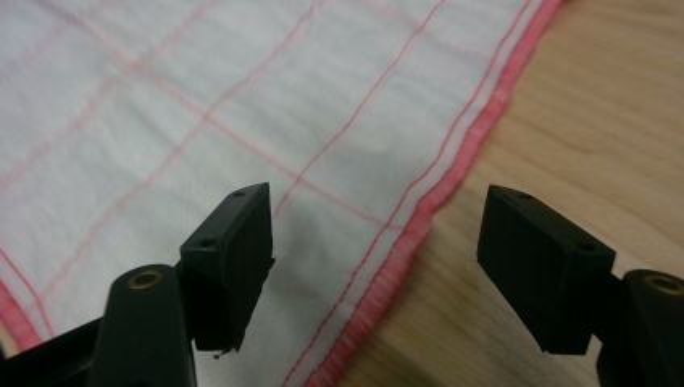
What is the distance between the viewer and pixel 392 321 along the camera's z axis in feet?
0.34

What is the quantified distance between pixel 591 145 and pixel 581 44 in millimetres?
55

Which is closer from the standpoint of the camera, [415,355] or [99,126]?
[415,355]

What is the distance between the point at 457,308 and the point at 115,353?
8.9cm

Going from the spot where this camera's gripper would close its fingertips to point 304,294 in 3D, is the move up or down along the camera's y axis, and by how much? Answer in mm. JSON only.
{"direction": "down", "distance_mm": 25}

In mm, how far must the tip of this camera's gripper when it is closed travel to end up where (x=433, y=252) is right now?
25

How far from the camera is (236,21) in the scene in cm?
16.7

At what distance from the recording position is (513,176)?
4.94 inches

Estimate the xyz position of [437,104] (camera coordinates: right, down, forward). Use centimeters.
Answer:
(3.9, -3.6, 14.1)

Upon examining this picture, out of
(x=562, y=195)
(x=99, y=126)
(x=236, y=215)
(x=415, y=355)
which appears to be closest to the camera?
(x=236, y=215)

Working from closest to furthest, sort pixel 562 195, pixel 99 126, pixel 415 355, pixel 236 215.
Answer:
pixel 236 215 → pixel 415 355 → pixel 562 195 → pixel 99 126

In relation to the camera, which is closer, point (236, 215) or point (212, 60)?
point (236, 215)

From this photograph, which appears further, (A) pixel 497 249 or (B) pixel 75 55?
(B) pixel 75 55

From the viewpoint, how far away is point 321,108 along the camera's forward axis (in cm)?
14.2

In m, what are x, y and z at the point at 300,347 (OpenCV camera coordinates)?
(-0.012, 0.045, 0.101)

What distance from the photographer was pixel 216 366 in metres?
0.10

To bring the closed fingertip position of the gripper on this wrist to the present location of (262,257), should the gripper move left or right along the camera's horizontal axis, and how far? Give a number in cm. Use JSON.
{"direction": "left", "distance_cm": 2.9}

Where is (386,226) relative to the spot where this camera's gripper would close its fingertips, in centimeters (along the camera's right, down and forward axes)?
(0.6, 0.5, 0.5)

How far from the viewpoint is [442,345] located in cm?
10.2

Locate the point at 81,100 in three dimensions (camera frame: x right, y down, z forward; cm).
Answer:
(-11.1, -4.0, 14.9)

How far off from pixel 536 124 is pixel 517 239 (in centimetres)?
8.0

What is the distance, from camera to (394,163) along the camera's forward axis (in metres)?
0.13

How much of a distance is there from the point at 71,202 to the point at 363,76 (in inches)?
4.81

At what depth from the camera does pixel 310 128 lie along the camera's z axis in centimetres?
13.8

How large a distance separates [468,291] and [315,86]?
0.324 feet

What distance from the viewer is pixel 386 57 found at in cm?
15.2

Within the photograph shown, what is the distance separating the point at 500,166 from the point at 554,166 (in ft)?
0.06
